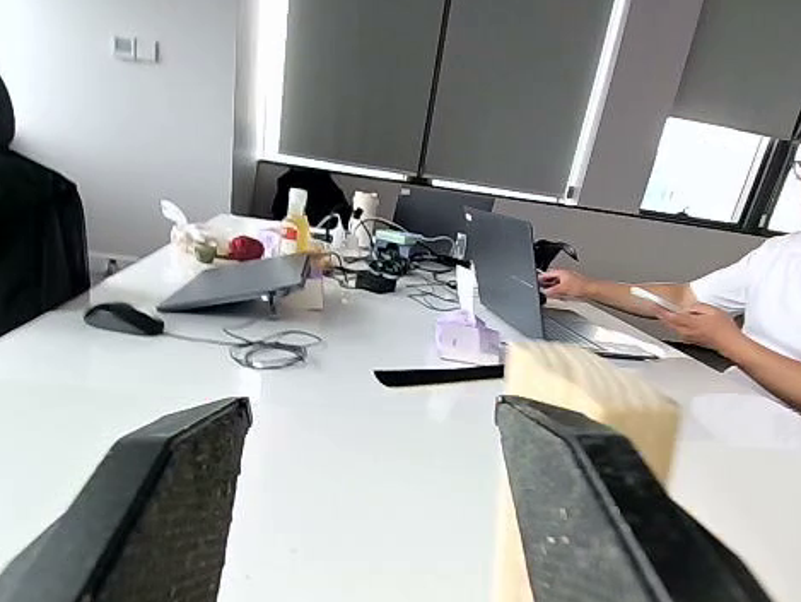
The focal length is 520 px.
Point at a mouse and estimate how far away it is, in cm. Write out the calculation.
Location: (120, 317)
Edge pixels: (88, 312), (162, 324)
Apparent size = sqrt((162 - 88)^2 + (324 - 312)^2) = 75 px
Physical size: about 10.1 cm
Depth = focal length * physical size / apparent size = 520 * 10.1 / 75 = 70.0 cm
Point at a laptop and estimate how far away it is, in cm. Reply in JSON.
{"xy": [270, 277], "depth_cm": 91.3}
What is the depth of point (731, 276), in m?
1.198
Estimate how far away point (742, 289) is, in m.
1.172
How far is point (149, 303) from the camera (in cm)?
86.5
